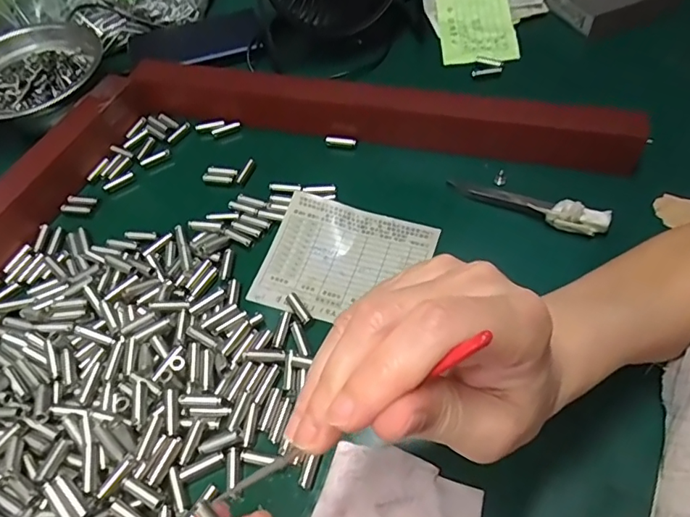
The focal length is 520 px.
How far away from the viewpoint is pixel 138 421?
283mm

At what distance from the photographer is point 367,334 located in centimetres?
15.2

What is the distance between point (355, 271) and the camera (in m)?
0.345

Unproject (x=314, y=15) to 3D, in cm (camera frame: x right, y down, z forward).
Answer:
(-2.6, -20.9, 44.5)

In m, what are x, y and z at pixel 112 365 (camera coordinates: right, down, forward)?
(-0.140, 0.064, 0.311)

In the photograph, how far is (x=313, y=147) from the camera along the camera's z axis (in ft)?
1.368

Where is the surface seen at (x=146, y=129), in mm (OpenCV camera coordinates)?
(-168, -110, 437)

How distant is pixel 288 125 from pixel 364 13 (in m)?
0.129

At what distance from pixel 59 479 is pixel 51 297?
0.437 feet

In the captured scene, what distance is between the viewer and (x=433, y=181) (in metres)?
0.389

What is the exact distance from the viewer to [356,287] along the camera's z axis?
33.8 cm

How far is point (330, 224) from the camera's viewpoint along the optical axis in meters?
0.363

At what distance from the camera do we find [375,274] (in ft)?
1.123

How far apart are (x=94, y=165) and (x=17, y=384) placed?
185 mm

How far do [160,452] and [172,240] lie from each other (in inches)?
5.94

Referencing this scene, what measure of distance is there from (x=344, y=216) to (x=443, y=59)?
0.653 ft

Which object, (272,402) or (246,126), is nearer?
(272,402)

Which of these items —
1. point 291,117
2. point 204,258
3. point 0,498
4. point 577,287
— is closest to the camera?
point 577,287

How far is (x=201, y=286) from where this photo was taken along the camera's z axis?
34.2 cm

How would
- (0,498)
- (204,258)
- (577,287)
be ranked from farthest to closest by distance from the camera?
(204,258)
(0,498)
(577,287)

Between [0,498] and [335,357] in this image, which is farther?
[0,498]

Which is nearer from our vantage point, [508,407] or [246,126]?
[508,407]

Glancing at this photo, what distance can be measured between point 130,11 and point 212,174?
228 mm
